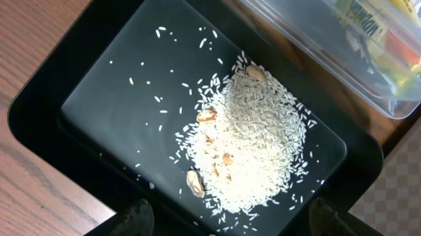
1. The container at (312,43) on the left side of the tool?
No
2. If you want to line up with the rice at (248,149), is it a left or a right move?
right
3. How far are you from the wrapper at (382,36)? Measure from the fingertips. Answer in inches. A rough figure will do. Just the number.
6
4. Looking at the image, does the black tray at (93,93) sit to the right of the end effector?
No
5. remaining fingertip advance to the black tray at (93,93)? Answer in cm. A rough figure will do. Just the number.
14
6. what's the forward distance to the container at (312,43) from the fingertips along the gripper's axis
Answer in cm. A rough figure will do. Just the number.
16
